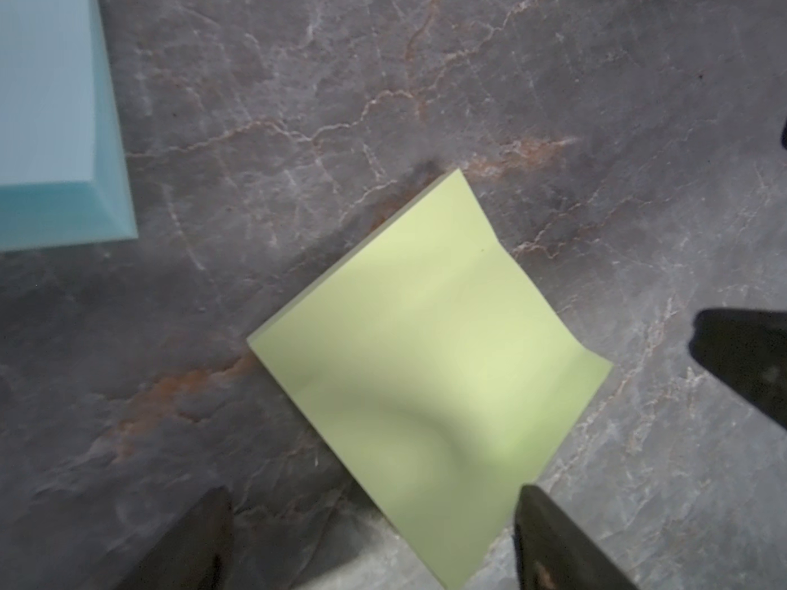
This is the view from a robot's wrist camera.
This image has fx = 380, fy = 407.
Is the green page @ column 430, row 362 at a distance of less than 2 cm from the tips of the gripper fingers?
(a) Yes (b) No
b
